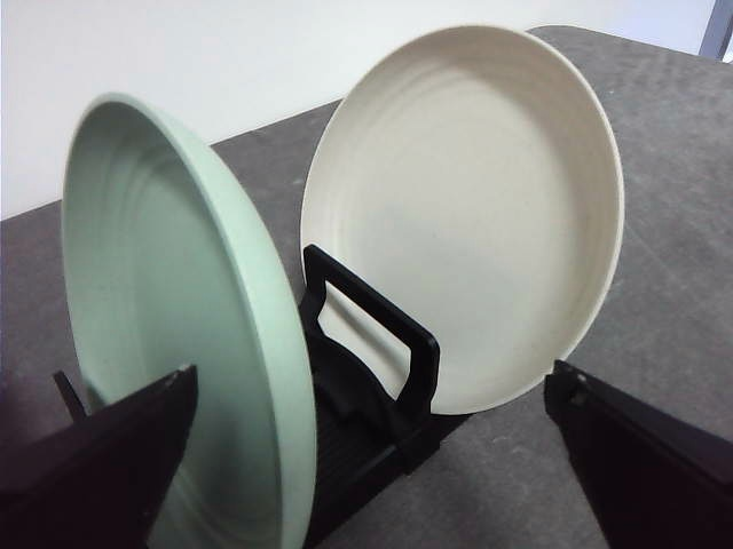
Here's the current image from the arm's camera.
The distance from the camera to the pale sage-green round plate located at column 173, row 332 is 21.9 centimeters.
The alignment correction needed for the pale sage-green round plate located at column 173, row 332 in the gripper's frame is 8.5 centimeters left and 2.8 centimeters down.
